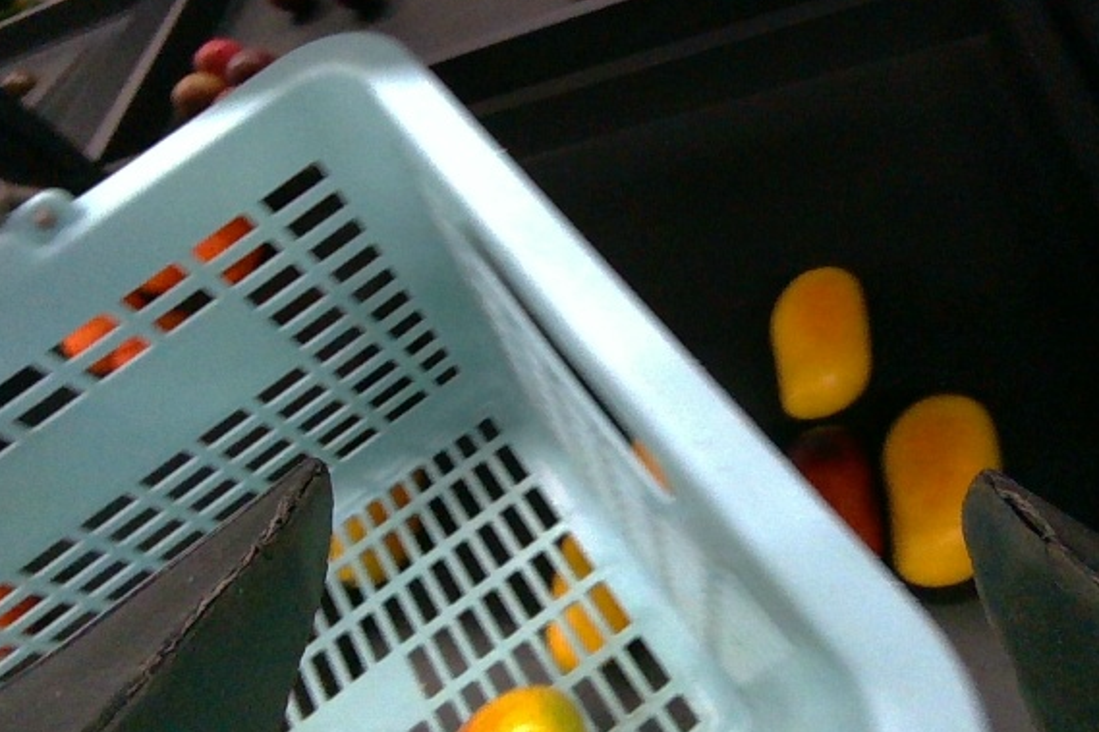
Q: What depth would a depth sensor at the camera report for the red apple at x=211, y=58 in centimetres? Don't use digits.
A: one hundred twelve centimetres
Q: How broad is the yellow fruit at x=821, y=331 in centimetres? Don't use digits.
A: seven centimetres
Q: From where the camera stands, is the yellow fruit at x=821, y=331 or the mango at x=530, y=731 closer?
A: the mango
